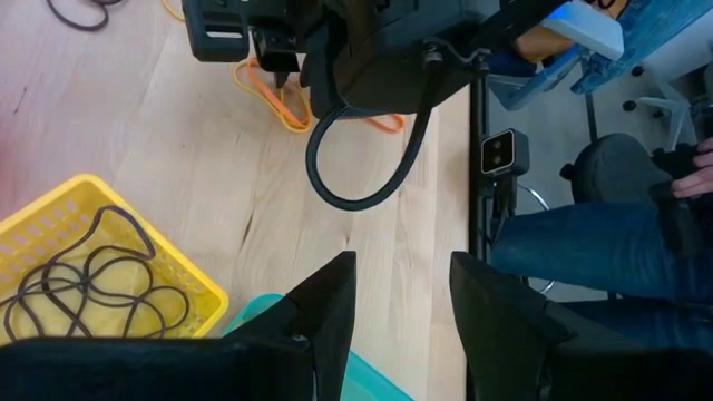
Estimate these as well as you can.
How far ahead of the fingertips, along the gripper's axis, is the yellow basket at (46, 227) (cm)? 8.8
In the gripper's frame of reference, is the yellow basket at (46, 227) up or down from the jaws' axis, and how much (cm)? down: 2.6
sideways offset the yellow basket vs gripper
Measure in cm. left: 18.8
